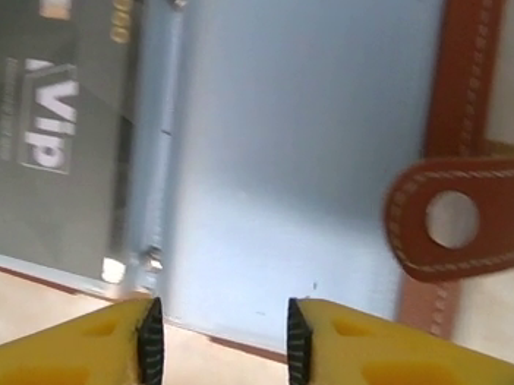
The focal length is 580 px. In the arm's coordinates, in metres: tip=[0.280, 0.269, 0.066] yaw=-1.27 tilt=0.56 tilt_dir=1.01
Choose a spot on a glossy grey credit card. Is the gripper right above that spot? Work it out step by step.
Glossy grey credit card: pixel (57, 35)
Spot straight below the gripper: (297, 252)
Gap right in the picture ~ -0.066 m
Gap up in the picture ~ 0.053 m
Picture right, in the arm's axes = (cos(yaw), sin(yaw)) = (cos(-1.27), sin(-1.27)) = (0.296, -0.955)
Picture up, in the arm's axes = (-sin(yaw), cos(yaw)) = (0.955, 0.296)
Move = gap right * picture right + gap up * picture up = -0.066 * (0.296, -0.955) + 0.053 * (0.955, 0.296) = (0.031, 0.079) m
Target = tip + move = (0.280, 0.269) + (0.031, 0.079) = (0.311, 0.348) m
Distance to move = sqrt(0.031**2 + 0.079**2) = 0.085 m
Lined up (within 0.02 m)? 0.085 >= 0.02, so no
